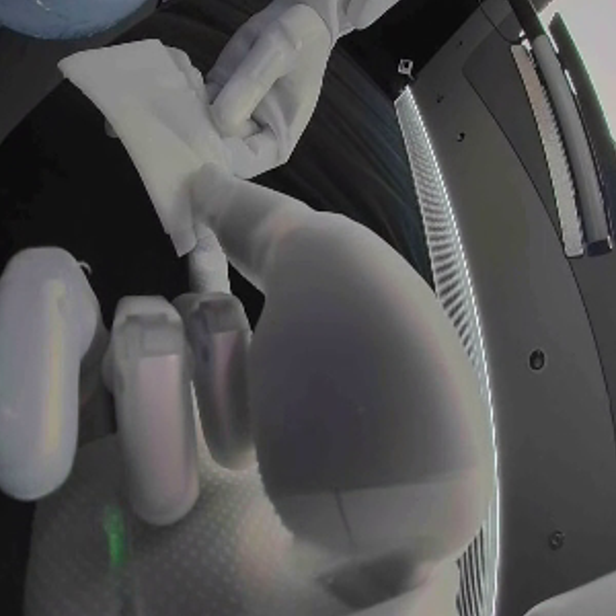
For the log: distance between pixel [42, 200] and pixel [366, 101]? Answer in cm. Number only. 237
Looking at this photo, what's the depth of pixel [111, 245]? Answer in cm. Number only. 52
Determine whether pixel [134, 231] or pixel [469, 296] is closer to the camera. pixel [134, 231]
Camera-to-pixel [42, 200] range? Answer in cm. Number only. 41
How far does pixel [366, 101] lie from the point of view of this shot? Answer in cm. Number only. 210
